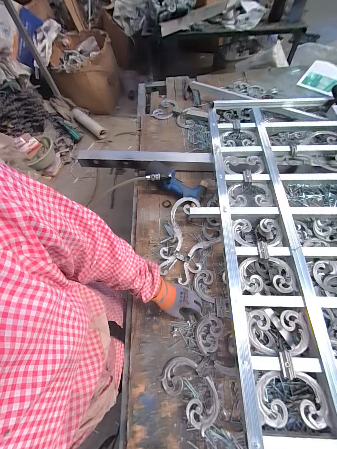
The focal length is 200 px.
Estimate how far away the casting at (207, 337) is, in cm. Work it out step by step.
Edges: (215, 315), (201, 353)
True size across the view ≈ 11.3 cm
Size in pixels = sqrt((215 - 201)^2 + (353 - 315)^2) = 40 px
Distance from the camera = focal length * true size / size in pixels = 200 * 11.3 / 40 = 56.5 cm
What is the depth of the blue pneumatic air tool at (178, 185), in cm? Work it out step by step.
Edges: (146, 168), (202, 198)
True size across the view ≈ 24.5 cm
Size in pixels = sqrt((202 - 146)^2 + (198 - 168)^2) = 64 px
Distance from the camera = focal length * true size / size in pixels = 200 * 24.5 / 64 = 76.6 cm
